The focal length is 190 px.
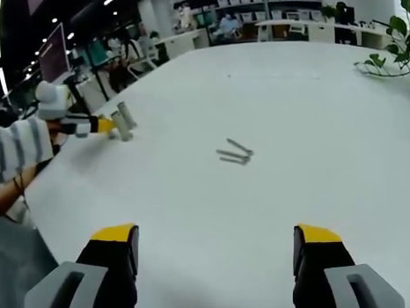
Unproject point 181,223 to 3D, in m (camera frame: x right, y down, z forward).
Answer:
(-0.027, 0.077, 0.197)

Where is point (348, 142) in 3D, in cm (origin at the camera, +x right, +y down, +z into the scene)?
(21.0, -1.5, 21.4)

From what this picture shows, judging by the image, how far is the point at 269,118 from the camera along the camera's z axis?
0.999ft

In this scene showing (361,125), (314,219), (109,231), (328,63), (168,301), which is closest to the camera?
(109,231)

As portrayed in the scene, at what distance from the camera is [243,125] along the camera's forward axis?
0.307 metres

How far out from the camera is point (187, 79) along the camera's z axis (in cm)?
58.0

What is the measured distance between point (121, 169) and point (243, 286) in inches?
10.27

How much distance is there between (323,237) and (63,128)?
0.407 m

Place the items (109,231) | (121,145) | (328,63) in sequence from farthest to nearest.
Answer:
(328,63), (121,145), (109,231)

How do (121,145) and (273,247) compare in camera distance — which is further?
(121,145)

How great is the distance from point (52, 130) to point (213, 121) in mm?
323

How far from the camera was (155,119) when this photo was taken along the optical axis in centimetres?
40.7

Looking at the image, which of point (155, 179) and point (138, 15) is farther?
point (138, 15)

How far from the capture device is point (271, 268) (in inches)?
5.34

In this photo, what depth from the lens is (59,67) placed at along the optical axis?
1.812ft

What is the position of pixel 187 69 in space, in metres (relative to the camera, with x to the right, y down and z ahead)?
(-0.069, -0.329, 0.679)

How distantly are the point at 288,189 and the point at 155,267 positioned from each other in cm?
16.6

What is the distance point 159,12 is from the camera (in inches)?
180.98

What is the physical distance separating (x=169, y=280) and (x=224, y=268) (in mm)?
54

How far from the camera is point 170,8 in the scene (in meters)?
4.405

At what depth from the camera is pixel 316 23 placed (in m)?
1.789

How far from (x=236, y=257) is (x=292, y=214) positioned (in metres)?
0.071
